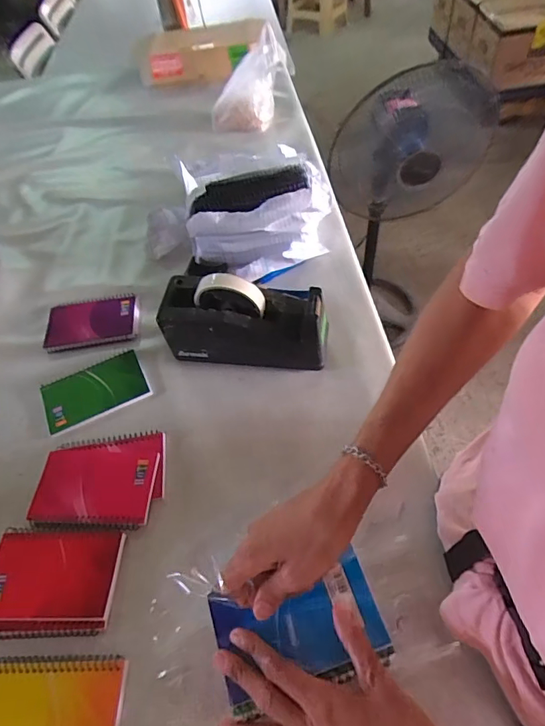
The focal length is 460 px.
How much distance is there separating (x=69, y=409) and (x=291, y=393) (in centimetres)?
27.5

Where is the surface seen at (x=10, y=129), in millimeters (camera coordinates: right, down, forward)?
(-654, -583, 1140)

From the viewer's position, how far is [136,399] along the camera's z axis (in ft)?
1.874

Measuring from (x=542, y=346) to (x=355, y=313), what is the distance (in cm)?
40.8

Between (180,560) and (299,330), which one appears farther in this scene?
(299,330)

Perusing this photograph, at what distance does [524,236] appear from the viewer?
0.266 metres

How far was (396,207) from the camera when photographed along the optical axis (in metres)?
1.169

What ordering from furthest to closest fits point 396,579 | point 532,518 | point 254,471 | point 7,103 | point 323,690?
1. point 7,103
2. point 254,471
3. point 396,579
4. point 323,690
5. point 532,518

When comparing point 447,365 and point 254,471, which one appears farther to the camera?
point 254,471

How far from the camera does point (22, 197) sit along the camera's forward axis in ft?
2.810

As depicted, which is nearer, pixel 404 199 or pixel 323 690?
pixel 323 690

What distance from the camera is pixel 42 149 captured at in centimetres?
96.1

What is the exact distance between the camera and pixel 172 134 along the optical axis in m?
1.016

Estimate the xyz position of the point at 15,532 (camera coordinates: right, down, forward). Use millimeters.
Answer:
(-267, 177, 475)

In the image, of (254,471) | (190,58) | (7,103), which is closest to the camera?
(254,471)

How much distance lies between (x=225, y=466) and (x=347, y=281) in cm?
33.1

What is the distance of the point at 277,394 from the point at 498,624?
0.319 meters

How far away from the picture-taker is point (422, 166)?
1.042 metres

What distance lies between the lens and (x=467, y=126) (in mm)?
1018

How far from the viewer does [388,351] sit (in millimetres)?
582

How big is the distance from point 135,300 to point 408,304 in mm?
1142

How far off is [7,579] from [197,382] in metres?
0.284

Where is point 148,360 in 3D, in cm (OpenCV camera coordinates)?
(-16.4, -0.4, 60.7)
